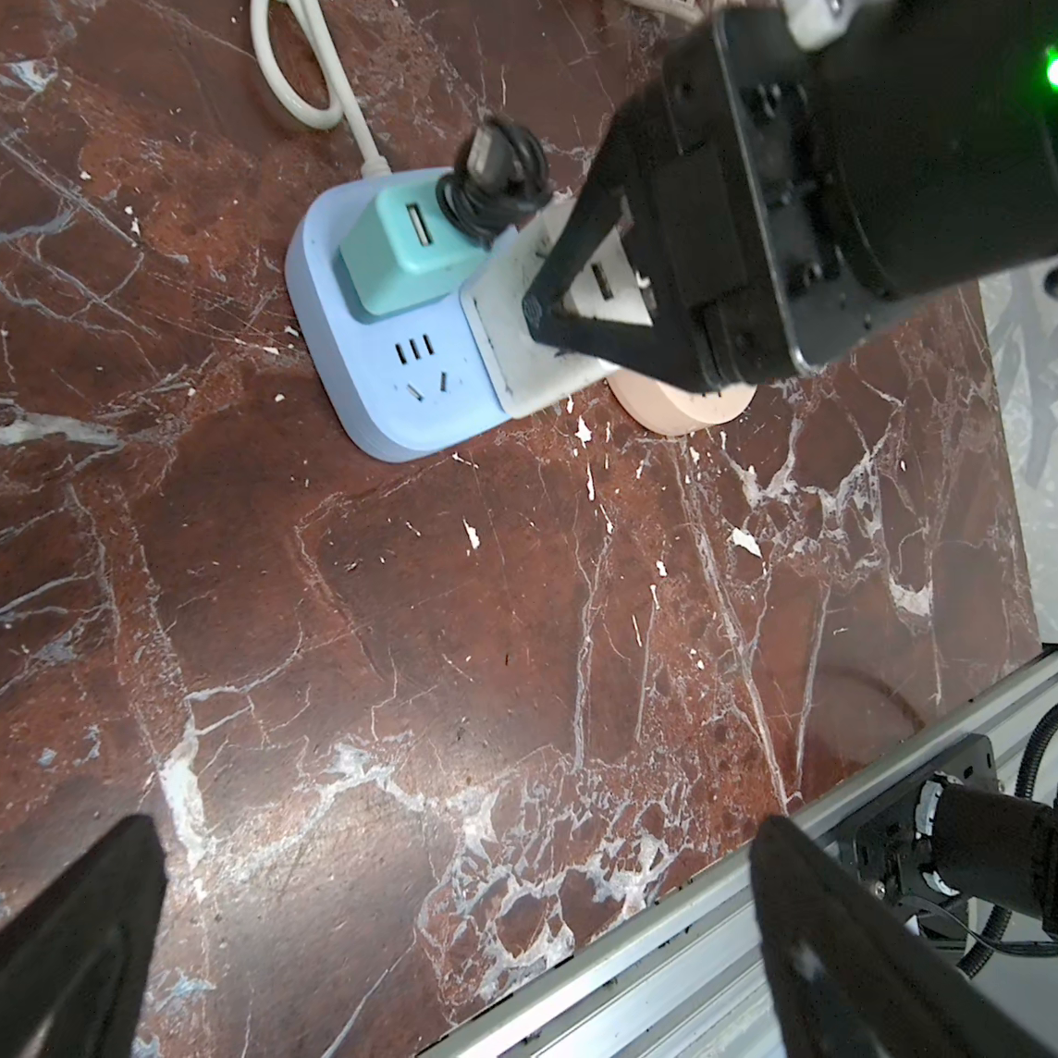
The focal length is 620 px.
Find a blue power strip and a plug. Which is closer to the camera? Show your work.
Blue power strip: pixel (404, 374), depth ≈ 23.0 cm
Plug: pixel (410, 258), depth ≈ 19.3 cm
Comparison: 19.3 < 23.0
Closer: plug
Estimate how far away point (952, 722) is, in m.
0.47
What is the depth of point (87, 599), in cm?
20.0
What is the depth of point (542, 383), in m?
0.23
